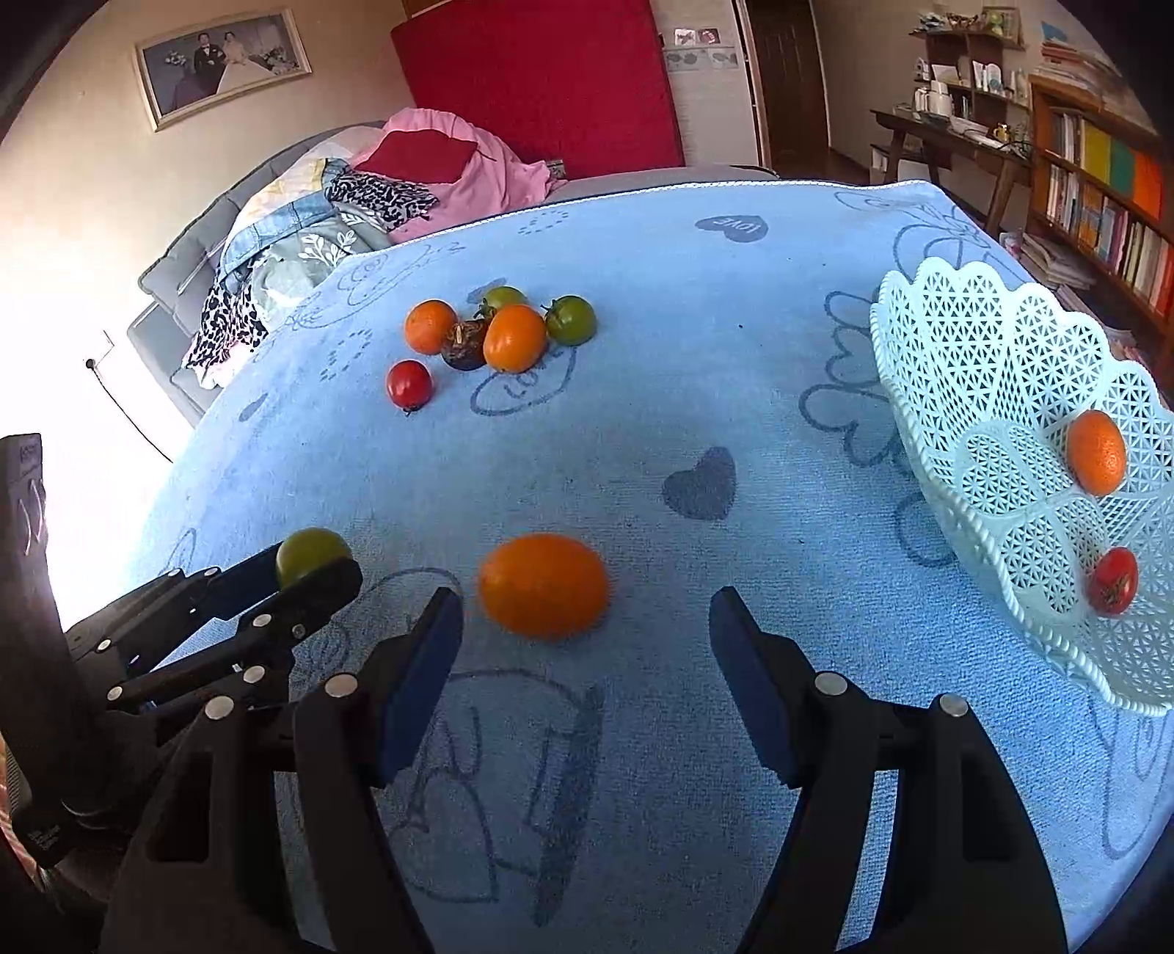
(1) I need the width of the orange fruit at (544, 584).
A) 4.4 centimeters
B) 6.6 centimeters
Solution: A) 4.4 centimeters
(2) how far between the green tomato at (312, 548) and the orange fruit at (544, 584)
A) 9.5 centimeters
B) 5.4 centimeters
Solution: A) 9.5 centimeters
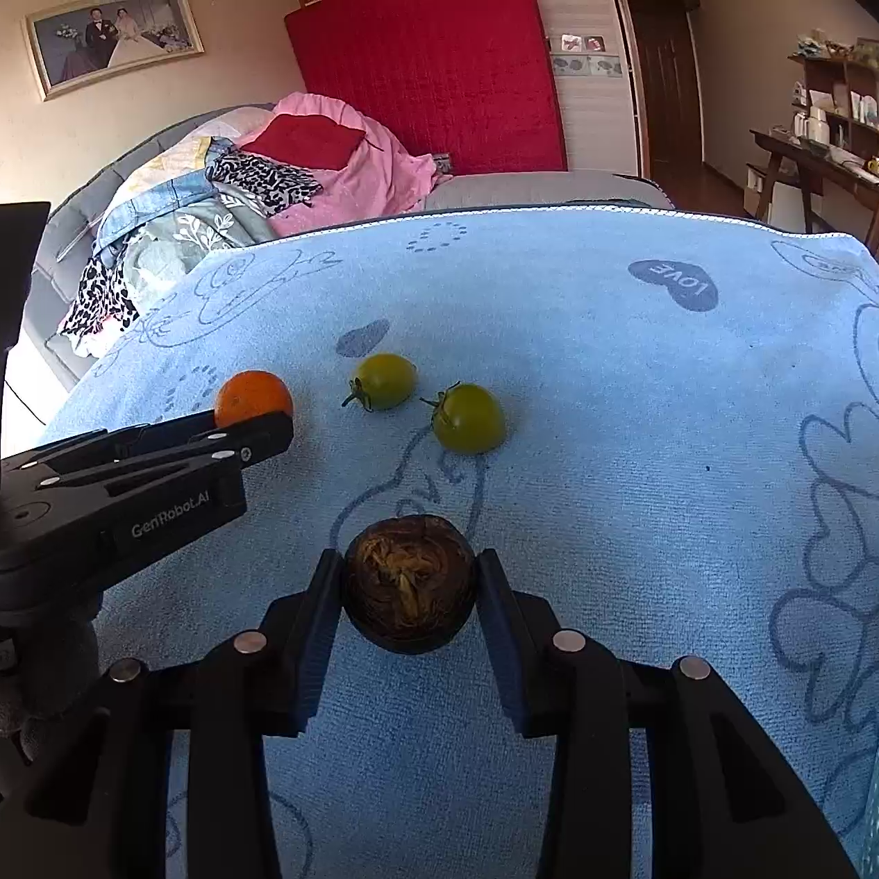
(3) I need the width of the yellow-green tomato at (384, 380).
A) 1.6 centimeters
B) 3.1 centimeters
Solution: B) 3.1 centimeters
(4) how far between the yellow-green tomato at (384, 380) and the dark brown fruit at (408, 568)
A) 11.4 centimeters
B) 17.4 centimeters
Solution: A) 11.4 centimeters
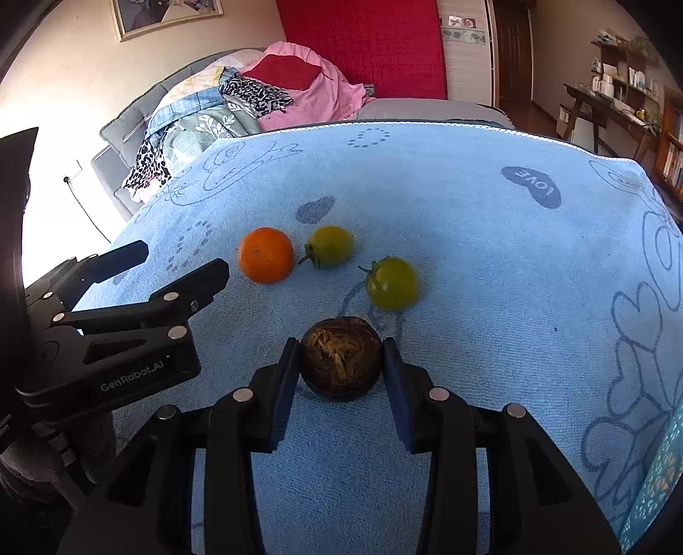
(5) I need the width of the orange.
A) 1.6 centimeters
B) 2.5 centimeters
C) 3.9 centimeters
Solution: C) 3.9 centimeters
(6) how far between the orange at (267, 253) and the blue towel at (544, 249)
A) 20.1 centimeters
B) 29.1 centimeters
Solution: A) 20.1 centimeters
